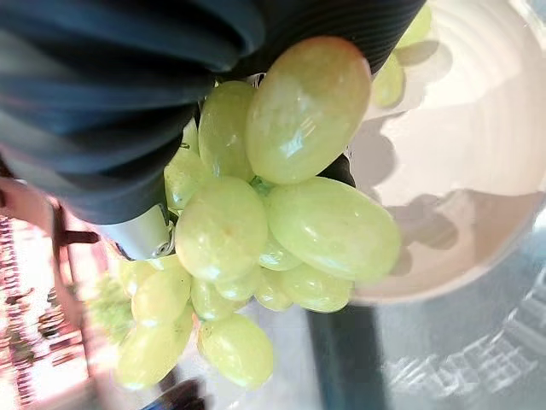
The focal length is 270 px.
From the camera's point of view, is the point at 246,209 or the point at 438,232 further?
the point at 438,232

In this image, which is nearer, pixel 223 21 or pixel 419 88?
pixel 223 21

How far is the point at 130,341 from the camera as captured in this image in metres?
0.11

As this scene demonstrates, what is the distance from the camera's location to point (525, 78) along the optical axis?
0.13 m

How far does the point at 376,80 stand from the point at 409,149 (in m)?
0.05

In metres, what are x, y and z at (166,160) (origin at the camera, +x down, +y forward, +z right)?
(-0.013, 0.062, -0.021)

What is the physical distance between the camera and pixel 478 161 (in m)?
0.16

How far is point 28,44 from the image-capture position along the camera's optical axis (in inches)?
1.27

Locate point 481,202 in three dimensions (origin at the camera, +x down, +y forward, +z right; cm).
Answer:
(-0.9, 15.8, 12.8)

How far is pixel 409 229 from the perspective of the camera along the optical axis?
18.9 cm

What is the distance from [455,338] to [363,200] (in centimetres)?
18.2

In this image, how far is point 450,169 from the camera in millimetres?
168

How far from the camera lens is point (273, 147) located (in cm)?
7.0

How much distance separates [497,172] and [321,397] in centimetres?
25.3

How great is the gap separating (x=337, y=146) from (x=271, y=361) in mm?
93

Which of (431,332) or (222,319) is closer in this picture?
(222,319)

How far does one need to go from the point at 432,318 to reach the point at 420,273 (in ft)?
0.15

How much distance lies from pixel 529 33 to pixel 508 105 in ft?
0.11

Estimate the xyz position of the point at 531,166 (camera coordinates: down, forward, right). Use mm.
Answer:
(-26, 136, 136)

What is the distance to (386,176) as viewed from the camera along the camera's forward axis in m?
0.20

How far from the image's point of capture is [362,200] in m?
0.08

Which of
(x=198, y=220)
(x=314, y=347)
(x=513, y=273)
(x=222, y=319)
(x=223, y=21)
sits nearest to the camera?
(x=223, y=21)

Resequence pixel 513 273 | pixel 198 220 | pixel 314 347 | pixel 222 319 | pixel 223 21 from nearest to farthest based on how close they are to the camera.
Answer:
pixel 223 21 → pixel 198 220 → pixel 222 319 → pixel 513 273 → pixel 314 347
